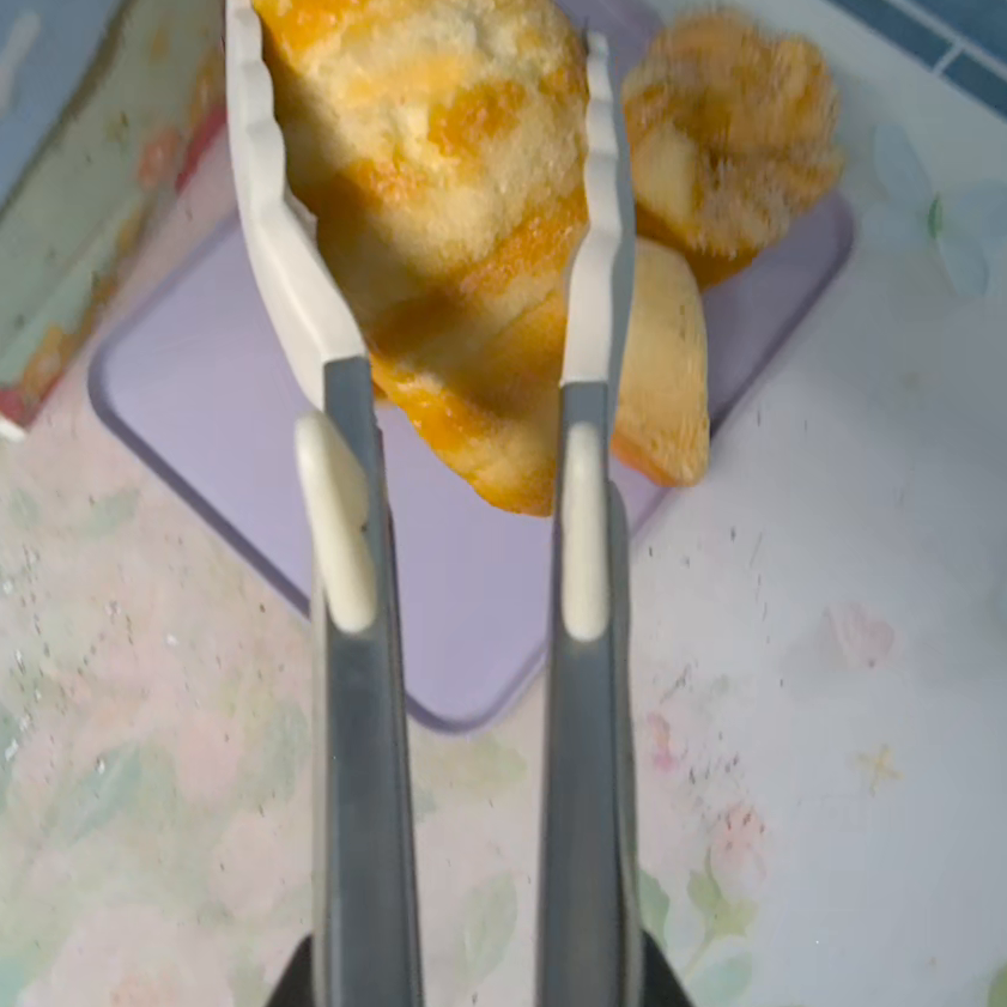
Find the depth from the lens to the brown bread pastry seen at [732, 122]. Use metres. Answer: Approx. 0.416m.
